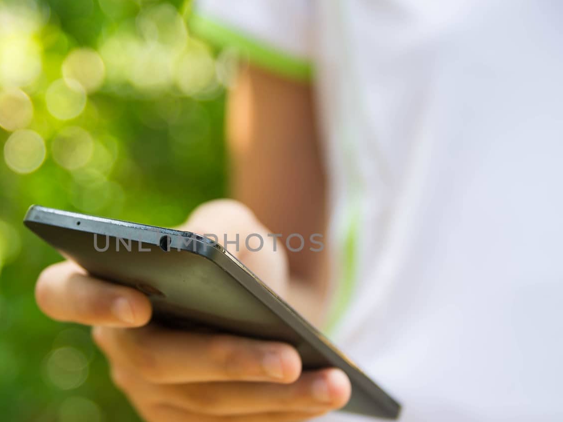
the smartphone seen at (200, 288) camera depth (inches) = 8.6
